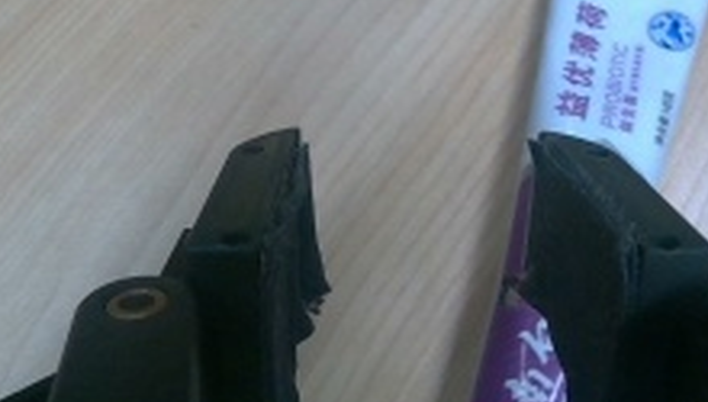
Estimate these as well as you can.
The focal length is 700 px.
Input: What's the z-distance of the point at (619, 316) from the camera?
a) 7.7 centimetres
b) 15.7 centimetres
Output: a)
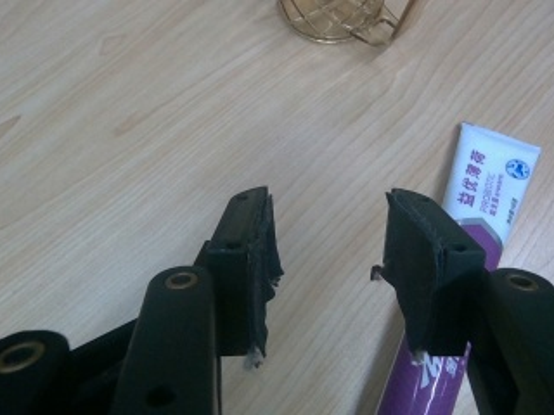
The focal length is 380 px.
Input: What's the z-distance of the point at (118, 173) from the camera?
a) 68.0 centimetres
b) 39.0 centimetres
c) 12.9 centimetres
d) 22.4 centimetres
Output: d)
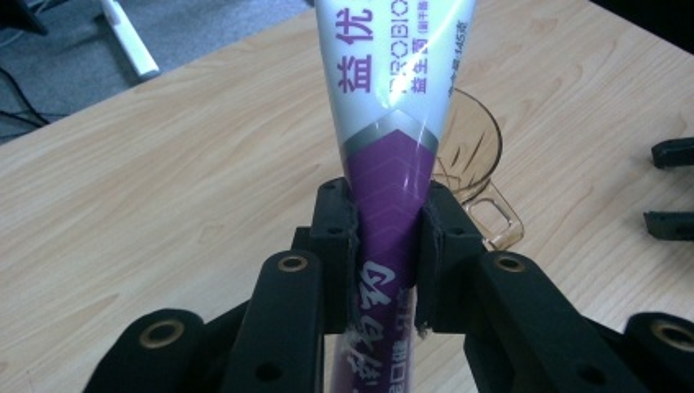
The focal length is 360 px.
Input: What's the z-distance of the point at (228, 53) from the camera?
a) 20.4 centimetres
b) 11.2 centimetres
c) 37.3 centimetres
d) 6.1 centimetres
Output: c)
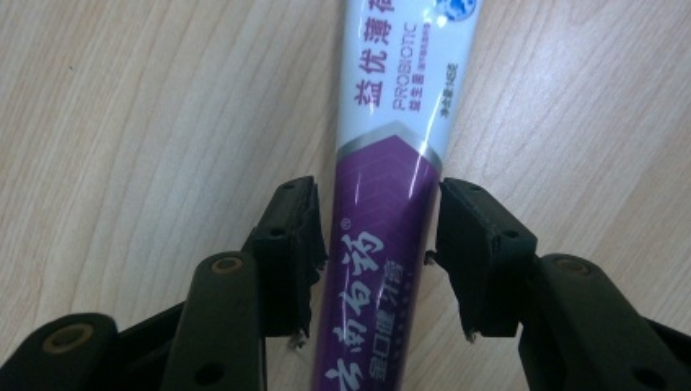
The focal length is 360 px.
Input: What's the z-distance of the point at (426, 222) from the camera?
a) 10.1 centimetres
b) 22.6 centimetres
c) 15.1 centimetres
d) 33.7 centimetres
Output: a)
